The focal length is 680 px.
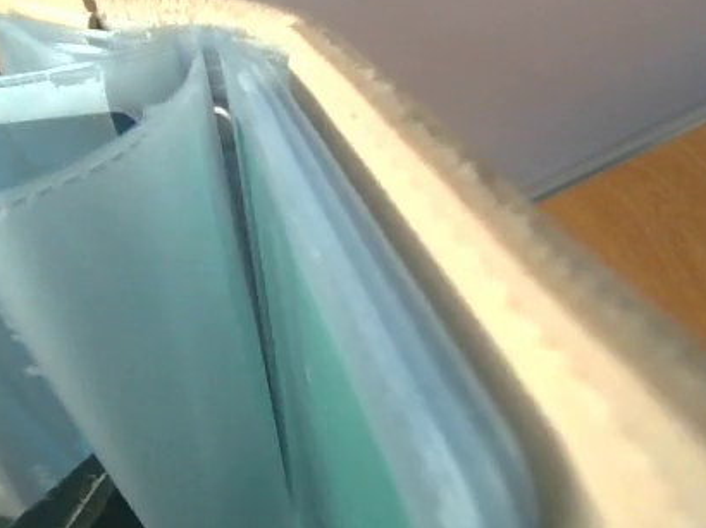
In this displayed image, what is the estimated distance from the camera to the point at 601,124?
2.287 feet

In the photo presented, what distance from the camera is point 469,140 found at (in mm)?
682

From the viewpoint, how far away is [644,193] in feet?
2.007

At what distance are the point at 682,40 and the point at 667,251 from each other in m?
0.223

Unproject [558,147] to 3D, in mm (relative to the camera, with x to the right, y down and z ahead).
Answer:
(207, -119, 705)

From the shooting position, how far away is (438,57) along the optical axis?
0.617m

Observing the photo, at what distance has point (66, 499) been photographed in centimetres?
7.2

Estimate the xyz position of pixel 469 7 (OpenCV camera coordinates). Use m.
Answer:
(0.100, -0.223, 0.591)

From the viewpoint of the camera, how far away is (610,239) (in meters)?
0.596

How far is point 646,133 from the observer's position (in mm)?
699

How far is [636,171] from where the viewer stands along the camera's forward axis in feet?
2.071

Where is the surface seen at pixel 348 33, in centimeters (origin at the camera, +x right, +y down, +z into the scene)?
(-0.4, -20.2, 58.6)

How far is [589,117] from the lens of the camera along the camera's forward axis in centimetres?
68.8

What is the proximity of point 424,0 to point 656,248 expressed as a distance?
281 mm
